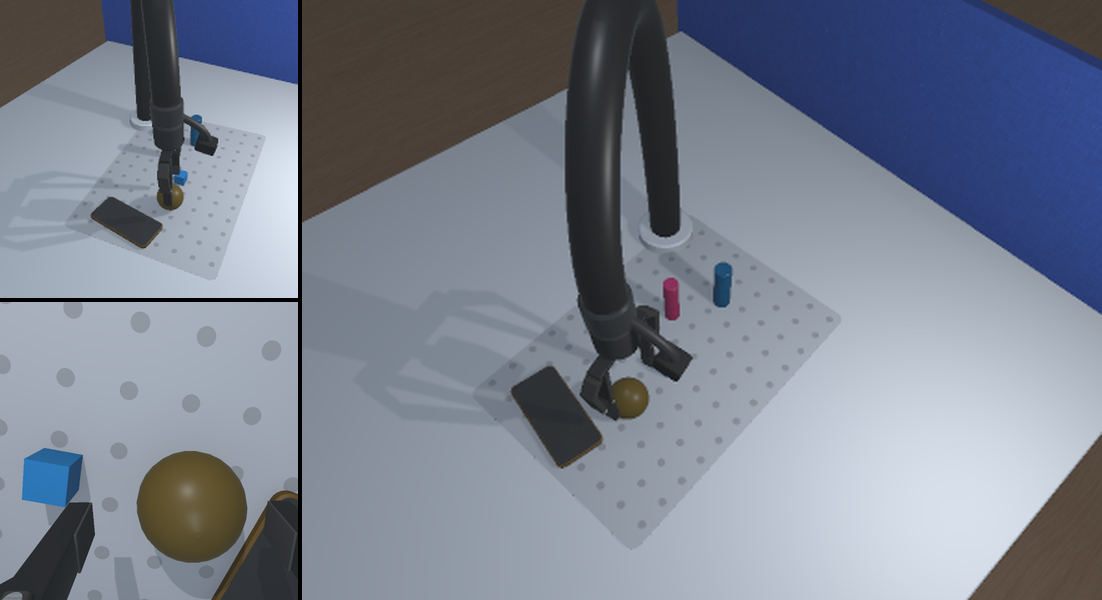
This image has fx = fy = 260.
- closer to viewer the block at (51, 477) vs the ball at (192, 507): the ball
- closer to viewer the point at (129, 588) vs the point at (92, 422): the point at (92, 422)
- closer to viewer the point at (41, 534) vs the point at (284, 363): the point at (284, 363)
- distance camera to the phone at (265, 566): 16.5 cm
